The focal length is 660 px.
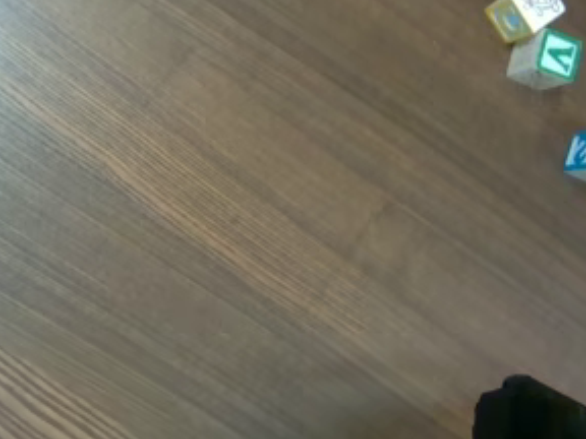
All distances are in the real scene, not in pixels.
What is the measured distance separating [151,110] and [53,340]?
157 mm

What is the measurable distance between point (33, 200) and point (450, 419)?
31.4 centimetres

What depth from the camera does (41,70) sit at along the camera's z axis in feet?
1.290

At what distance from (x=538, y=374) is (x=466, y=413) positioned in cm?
6.0

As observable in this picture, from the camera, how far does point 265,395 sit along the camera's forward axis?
43.7 cm

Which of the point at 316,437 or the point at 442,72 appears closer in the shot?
the point at 316,437

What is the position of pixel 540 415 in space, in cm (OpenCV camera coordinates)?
(3.1, 2.5, 9.2)

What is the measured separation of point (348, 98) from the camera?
0.461 meters

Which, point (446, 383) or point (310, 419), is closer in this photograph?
point (310, 419)

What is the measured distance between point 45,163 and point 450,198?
27.6 cm

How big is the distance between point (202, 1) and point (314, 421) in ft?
0.940

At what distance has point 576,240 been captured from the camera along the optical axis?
51.4 centimetres

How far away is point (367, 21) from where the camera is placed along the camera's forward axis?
0.467 metres

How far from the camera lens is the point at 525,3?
1.549ft

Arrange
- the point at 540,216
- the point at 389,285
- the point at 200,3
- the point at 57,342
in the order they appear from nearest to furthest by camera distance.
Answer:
the point at 57,342 < the point at 200,3 < the point at 389,285 < the point at 540,216

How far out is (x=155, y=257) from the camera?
1.362ft

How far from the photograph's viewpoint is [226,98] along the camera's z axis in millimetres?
432

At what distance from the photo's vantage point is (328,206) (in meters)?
0.454

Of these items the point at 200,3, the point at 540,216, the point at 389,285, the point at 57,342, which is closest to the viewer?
the point at 57,342

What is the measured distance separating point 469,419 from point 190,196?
24.4 cm

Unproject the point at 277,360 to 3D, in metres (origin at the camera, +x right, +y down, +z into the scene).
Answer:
(-0.012, 0.091, 0.440)

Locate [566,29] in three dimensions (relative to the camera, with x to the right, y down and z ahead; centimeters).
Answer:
(19.8, -14.1, 51.8)
